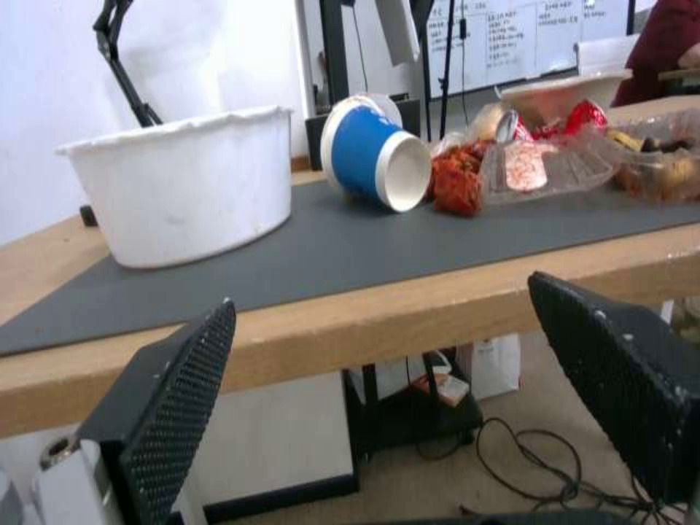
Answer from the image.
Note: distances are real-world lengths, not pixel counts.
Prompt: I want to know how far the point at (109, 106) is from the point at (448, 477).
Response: Approx. 1.111 metres

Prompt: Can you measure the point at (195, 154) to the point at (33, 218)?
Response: Approx. 0.769 metres

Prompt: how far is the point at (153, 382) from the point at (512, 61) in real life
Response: Approx. 2.924 metres

